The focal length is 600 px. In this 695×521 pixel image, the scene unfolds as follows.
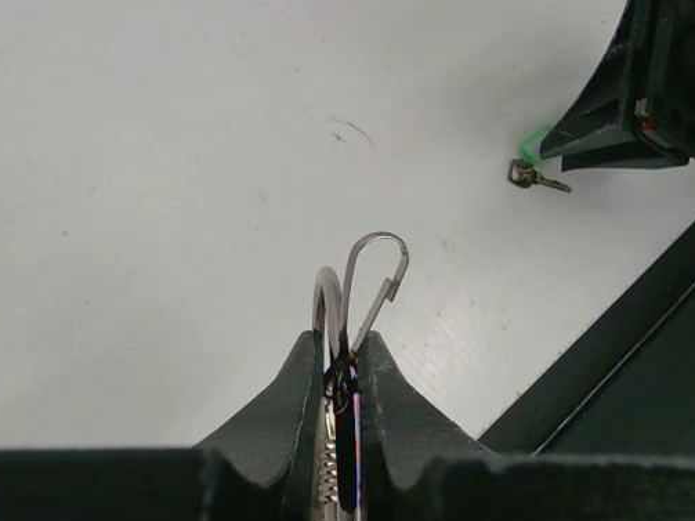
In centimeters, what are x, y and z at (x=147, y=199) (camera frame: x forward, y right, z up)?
(43.2, -14.4, 4.4)

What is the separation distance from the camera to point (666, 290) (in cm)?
46.2

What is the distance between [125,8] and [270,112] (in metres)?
0.151

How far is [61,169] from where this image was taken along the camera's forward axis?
433mm

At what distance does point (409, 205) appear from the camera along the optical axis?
0.456 m

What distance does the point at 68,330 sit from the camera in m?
0.392

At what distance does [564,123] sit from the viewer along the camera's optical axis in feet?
1.397

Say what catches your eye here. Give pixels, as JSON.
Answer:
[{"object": "keyring", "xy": [324, 303]}]

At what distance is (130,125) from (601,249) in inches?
14.68

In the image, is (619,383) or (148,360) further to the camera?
(619,383)

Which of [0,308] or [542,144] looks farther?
[542,144]

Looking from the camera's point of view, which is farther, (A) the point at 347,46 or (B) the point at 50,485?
(A) the point at 347,46

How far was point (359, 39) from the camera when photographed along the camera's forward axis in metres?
0.507

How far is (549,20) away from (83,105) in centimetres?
40.5

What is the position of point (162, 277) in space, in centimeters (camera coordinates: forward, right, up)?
(41.3, -12.7, -1.1)

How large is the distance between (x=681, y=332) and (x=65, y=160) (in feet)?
1.561

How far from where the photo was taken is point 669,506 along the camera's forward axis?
0.031 meters

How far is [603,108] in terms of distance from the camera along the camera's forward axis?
0.397m
